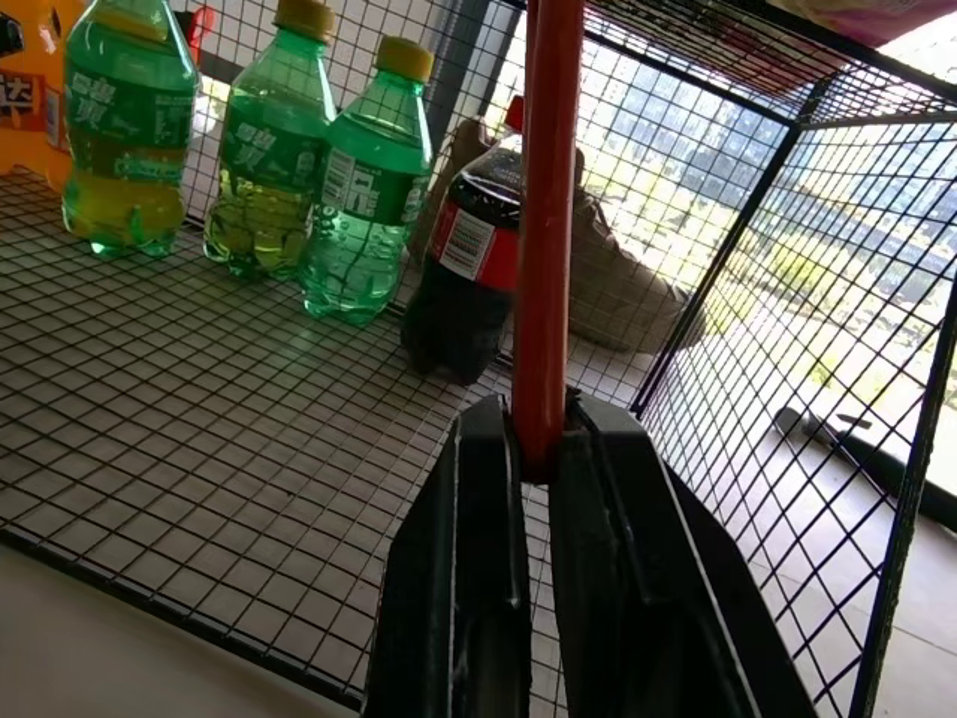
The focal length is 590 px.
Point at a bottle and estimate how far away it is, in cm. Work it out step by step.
Pixel: (280, 111)
Opposite edges: (224, 129), (321, 146)
Size in the image = sqrt((321 - 224)^2 + (146 - 129)^2) = 98 px
Physical size ≈ 5.2 cm
Depth = focal length * physical size / size in the image = 590 * 5.2 / 98 = 31.3 cm
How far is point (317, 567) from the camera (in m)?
0.203
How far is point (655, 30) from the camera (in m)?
0.262
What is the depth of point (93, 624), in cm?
16.2
